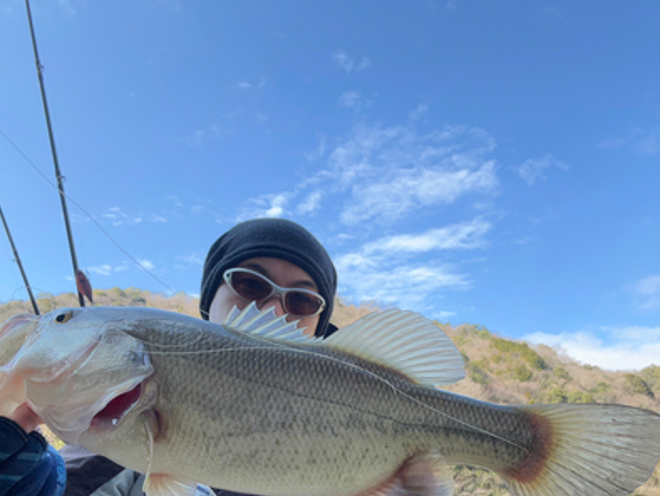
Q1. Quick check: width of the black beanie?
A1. approx. 179 millimetres

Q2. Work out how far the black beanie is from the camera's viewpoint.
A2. approx. 662 millimetres

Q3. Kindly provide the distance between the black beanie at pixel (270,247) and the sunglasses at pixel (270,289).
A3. approx. 72 millimetres

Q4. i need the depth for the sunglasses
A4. approx. 621 millimetres

